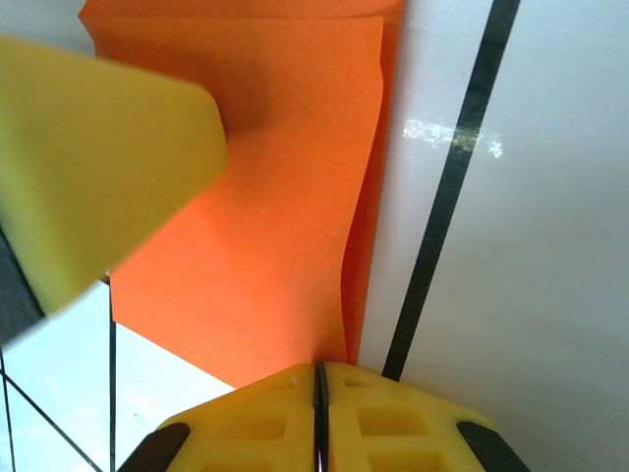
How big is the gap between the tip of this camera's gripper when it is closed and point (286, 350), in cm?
1.2

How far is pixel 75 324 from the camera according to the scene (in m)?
0.16

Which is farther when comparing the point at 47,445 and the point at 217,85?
the point at 47,445

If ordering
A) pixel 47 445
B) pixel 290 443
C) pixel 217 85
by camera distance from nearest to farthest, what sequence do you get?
pixel 290 443
pixel 217 85
pixel 47 445

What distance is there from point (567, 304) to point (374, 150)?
0.04 meters

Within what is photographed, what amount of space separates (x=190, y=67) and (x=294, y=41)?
3.0 cm

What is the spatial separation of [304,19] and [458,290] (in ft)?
0.19

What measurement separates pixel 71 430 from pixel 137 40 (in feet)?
0.58

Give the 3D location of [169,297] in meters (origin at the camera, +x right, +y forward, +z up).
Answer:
(-0.044, 0.118, -0.018)

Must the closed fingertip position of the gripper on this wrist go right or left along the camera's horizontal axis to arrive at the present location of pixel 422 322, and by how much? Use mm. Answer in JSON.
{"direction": "right", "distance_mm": 20}

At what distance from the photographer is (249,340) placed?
0.10 metres

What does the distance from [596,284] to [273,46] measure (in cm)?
7.2

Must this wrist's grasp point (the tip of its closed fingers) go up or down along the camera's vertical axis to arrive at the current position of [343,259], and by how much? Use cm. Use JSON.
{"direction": "up", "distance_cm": 3.0}

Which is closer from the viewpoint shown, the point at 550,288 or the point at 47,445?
the point at 550,288

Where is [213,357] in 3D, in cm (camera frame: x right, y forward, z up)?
(-3.0, 11.4, -3.4)

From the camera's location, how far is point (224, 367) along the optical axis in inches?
4.43

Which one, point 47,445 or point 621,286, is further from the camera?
point 47,445

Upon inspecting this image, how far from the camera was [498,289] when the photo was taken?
6.9 centimetres

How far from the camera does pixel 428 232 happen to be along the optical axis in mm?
73

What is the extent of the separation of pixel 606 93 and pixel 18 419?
291 millimetres

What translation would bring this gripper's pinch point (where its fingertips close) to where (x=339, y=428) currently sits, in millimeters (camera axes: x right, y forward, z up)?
(2, -31, 4)

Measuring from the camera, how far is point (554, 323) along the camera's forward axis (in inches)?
2.56

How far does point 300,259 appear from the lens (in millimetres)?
88

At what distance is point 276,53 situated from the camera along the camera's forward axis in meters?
0.08

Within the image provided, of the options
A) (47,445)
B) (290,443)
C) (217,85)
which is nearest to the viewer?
(290,443)

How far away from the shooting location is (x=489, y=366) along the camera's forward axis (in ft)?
0.24

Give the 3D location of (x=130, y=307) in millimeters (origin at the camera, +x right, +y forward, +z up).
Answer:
(-62, 131, -23)
